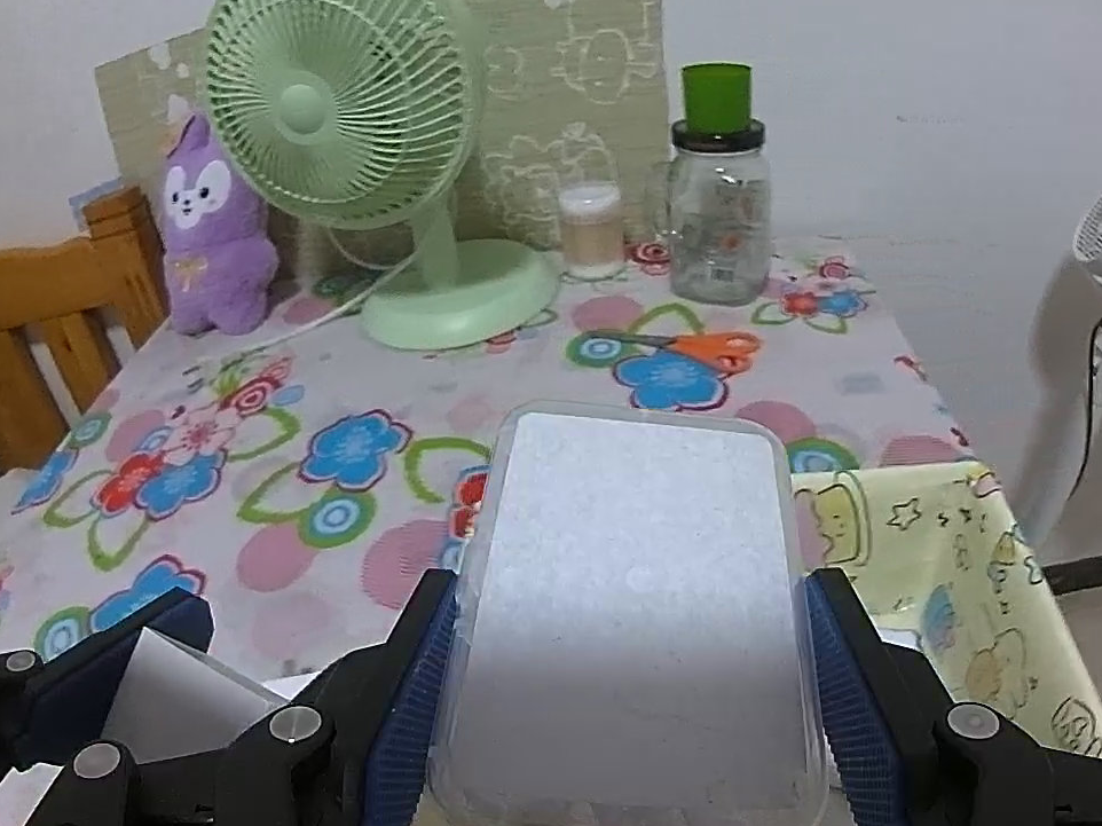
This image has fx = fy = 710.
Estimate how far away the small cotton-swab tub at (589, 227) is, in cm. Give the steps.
True size ≈ 8.4 cm
Edges: (587, 180), (595, 276)
Size in the image = √((595 - 587)² + (276 - 180)²) = 96 px
Distance = focal length · true size / size in the image = 710 · 8.4 / 96 = 62.1 cm
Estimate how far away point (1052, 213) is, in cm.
66.6
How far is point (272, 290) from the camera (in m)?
0.655
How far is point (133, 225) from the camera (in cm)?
58.8
